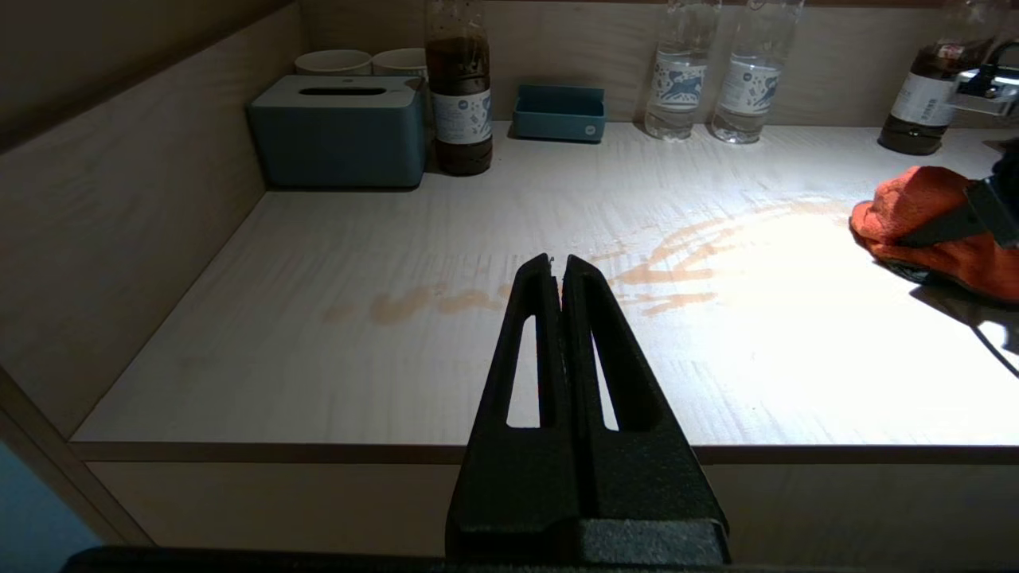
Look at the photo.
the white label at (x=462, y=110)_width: 5.4 cm.
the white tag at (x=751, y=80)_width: 5.8 cm.
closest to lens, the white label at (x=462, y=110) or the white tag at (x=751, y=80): The white label.
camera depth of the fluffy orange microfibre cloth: 40.6 cm.
